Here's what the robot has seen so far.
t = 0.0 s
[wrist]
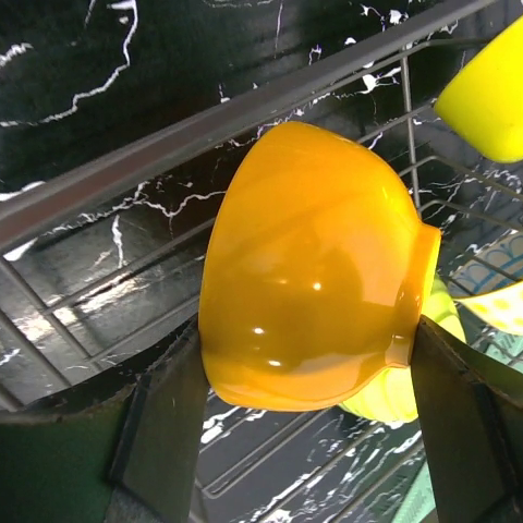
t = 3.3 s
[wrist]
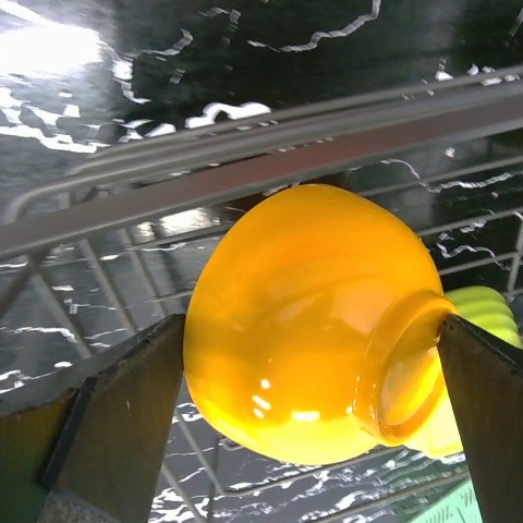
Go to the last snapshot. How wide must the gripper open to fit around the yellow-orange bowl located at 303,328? about 80 mm
